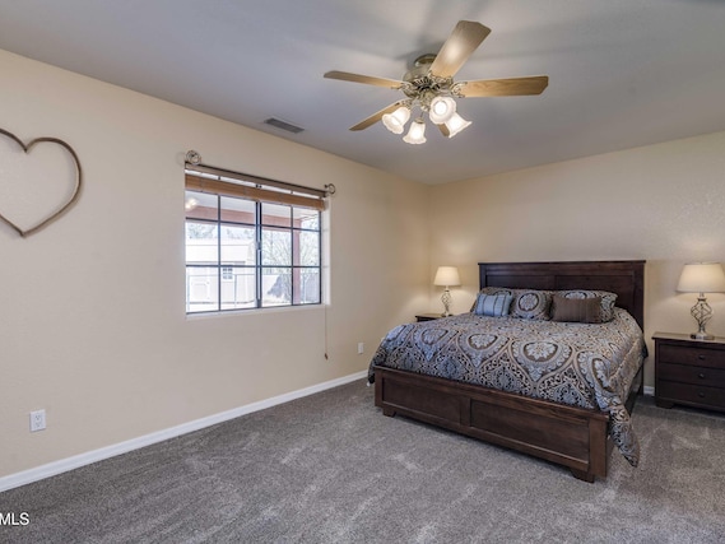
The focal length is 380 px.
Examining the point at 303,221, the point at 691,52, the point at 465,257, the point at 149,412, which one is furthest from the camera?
the point at 465,257

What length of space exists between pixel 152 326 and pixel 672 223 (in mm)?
4719

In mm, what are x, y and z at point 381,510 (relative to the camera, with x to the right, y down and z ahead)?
(96, 1237, 1978)

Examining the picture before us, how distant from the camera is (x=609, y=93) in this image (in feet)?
8.90

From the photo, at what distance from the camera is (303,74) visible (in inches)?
94.2

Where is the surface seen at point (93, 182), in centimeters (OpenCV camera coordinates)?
(-178, -59, 243)

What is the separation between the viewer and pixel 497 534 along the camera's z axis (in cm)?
183

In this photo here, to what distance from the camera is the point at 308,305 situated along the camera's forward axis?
12.7 ft

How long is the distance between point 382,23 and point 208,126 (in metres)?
1.74

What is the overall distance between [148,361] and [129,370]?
13cm

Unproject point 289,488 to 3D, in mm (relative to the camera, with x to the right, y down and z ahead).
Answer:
(-416, 1233, 2145)

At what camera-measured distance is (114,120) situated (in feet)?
8.25

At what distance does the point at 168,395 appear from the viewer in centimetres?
278

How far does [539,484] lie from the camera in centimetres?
225

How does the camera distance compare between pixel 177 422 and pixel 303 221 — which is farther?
pixel 303 221

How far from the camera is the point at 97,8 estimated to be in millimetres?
1760

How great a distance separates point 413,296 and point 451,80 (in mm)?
3467

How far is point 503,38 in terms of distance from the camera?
207 centimetres

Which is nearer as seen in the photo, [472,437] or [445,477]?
[445,477]

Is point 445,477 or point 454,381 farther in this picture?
point 454,381

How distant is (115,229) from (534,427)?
3.06 meters

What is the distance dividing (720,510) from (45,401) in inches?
149

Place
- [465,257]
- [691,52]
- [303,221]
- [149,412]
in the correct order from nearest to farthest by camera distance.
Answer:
[691,52] < [149,412] < [303,221] < [465,257]
